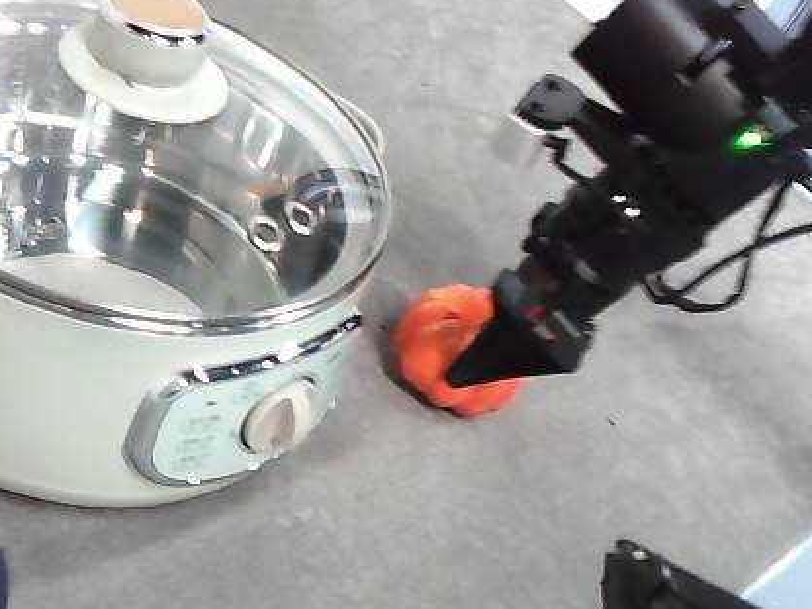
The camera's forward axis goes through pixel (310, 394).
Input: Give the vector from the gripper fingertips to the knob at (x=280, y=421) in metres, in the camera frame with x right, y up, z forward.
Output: (-0.012, 0.015, 0.249)
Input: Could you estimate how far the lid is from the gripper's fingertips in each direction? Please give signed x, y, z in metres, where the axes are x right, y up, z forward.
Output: (-0.107, 0.141, 0.354)
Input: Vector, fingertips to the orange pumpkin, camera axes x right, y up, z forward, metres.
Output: (0.079, 0.073, 0.382)
